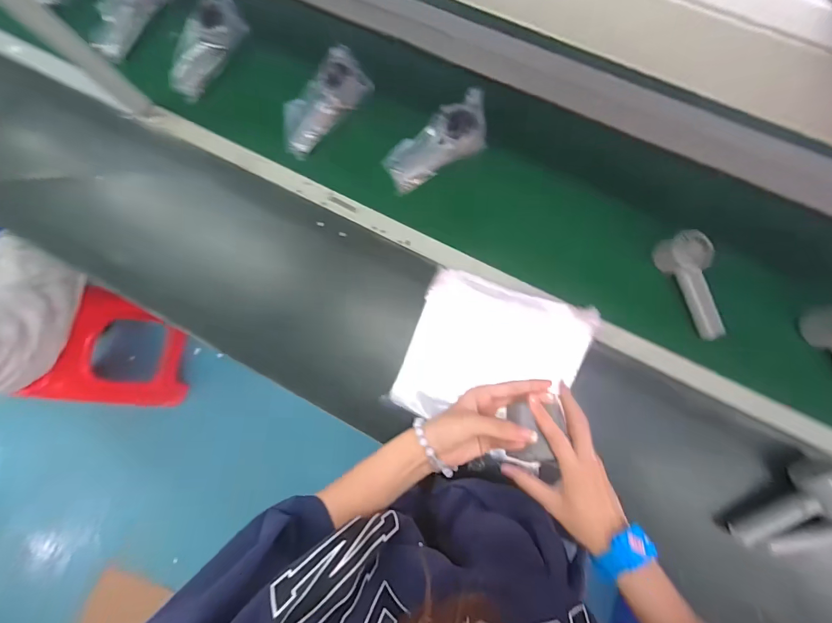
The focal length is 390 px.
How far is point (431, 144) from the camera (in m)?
0.607
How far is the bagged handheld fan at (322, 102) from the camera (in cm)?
67.0
